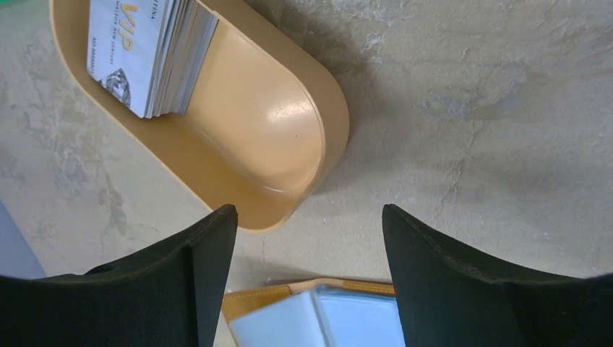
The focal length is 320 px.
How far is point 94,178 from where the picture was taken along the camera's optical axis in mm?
319

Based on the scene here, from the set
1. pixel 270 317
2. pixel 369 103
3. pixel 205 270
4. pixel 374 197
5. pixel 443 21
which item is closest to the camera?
pixel 205 270

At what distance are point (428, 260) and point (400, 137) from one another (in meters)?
0.088

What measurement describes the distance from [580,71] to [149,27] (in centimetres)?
20.3

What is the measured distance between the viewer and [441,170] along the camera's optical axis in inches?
6.44

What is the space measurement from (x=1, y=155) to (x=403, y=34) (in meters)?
0.507

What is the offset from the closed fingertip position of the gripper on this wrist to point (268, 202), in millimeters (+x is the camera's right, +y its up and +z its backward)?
(-27, 0, -56)

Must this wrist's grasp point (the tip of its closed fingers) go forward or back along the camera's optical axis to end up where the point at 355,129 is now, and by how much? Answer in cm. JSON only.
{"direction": "forward", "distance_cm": 2.6}

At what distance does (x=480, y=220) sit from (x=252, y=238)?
0.162m

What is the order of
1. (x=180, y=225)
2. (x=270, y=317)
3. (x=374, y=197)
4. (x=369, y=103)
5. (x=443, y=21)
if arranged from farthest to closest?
(x=180, y=225)
(x=270, y=317)
(x=374, y=197)
(x=369, y=103)
(x=443, y=21)

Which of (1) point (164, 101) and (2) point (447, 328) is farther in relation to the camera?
(1) point (164, 101)

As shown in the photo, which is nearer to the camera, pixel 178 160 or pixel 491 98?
pixel 491 98

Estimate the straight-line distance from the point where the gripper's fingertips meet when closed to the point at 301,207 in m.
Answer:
0.065

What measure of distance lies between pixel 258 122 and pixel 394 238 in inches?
4.58

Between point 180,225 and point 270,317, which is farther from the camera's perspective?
point 180,225

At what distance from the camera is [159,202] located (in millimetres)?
285

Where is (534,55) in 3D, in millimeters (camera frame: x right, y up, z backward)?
(92, 51, -129)

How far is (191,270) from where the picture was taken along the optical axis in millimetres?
93

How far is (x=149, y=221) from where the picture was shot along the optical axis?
1.000ft

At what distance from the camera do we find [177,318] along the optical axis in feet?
0.278

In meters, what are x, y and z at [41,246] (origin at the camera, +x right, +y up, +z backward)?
(-0.403, -0.100, -0.461)

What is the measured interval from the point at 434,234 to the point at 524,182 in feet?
0.252

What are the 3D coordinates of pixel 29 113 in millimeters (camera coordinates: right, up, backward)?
(-299, 69, -327)

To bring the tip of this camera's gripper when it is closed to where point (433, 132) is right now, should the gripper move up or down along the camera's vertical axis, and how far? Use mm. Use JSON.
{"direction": "up", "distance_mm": 38}

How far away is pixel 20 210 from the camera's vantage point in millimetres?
442

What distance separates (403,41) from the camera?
0.148 m

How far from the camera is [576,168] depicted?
0.137 metres
